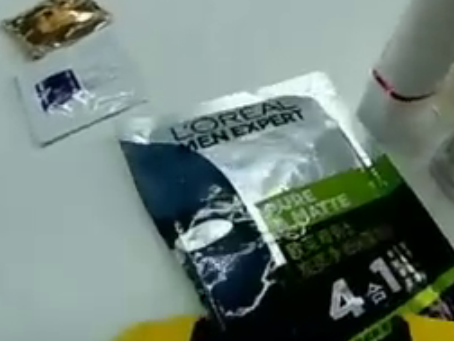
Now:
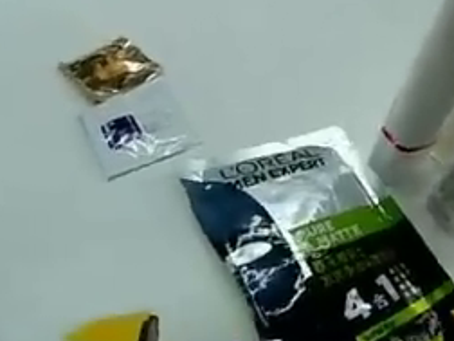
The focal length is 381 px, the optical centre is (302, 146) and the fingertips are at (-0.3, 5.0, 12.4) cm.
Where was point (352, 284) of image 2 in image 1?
[339, 272]
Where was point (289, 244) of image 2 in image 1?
[255, 222]
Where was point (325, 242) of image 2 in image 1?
[302, 218]
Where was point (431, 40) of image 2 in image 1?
out of view
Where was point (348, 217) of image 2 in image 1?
[333, 184]
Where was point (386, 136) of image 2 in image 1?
[379, 82]
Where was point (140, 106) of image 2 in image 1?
[83, 59]
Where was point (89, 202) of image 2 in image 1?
[18, 175]
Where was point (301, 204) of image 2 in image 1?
[273, 169]
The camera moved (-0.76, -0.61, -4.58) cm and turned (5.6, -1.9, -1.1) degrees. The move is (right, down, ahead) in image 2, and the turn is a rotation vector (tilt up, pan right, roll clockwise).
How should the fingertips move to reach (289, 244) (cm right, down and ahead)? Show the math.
In image 1: (255, 222)
Lens distortion: small
Corrected for the turn = (255, 222) rotated by (-5.6, 1.9, 1.1) degrees = (265, 260)
Disparity in x = 265 − 289 = -24 px
Pixels from centre = 265 − 302 = -37 px
Depth = (focal length × move right − pixels from centre × move ahead) / disparity = (381 × (-0.76) − (-37) × (-4.58)) / (-24) = (-289.56 − 169.46) / (-24) = -459.02 / (-24) = 19.1 cm
Right of the camera = (x − centre x) × depth / focal length = (289 − 302) × 19.1 / 381 = -0.7 cm
Down from the camera = (y − centre y) × depth / focal length = (244 − 146) × 19.1 / 381 = 4.9 cm
Offset = (right, down, depth) − fingertips = (-0.7, 4.9, 19.1) − (-0.3, 5.0, 12.4) = (-0.4, -0.1, 6.7) cm
Between the fingers? no
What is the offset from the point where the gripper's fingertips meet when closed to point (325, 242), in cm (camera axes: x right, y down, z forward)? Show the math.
In image 1: (302, 218)
Lens distortion: too large to triangulate
Depth by eye ≈ 19.9 cm
Right of the camera = (x − centre x) × depth / focal length = (325 − 302) × 19.9 / 381 = 1.2 cm
Down from the camera = (y − centre y) × depth / focal length = (242 − 146) × 19.9 / 381 = 5.0 cm
Offset = (right, down, depth) − fingertips = (1.2, 5.0, 19.9) − (-0.3, 5.0, 12.4) = (1.5, 0.0, 7.5) cm
Between the fingers? no
